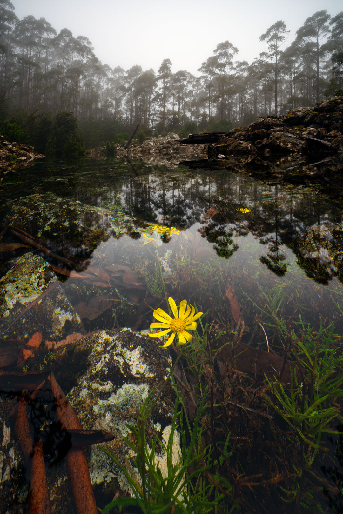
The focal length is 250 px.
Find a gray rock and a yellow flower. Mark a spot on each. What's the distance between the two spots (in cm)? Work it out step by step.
Gray rock: pixel (118, 402), depth ~ 17.8 cm
Yellow flower: pixel (176, 323), depth ~ 18.5 cm
Difference in the image plane ~ 6.8 cm
Depth difference = 18.5 - 17.8 = 0.7 cm
Straight-line distance = sqrt(difference in the image plane**2 + depth difference**2) = sqrt(6.8**2 + 0.7**2) = 6.8 cm
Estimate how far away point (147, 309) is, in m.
0.194
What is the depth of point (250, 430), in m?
0.176
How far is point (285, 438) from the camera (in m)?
0.174
